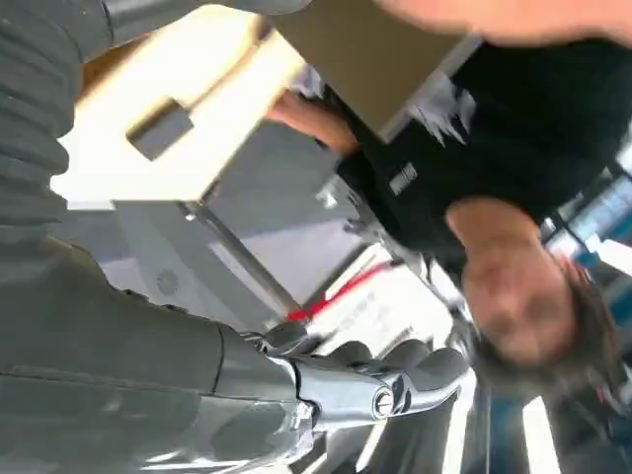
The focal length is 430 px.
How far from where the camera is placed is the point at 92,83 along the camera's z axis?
414 mm

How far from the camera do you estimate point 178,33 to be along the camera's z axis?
43.2cm

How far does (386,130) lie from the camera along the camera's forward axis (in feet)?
1.043

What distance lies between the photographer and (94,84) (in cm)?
41.6
